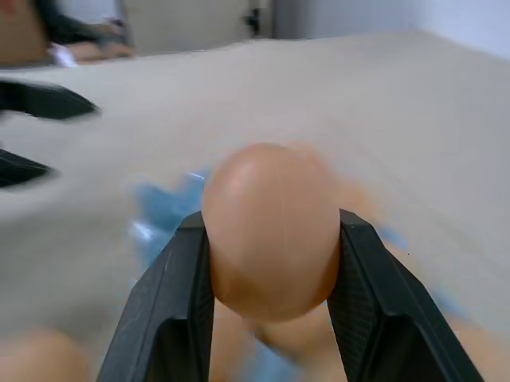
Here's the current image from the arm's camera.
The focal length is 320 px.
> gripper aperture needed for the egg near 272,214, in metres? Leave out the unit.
0.031
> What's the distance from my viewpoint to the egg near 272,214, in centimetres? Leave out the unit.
6.9
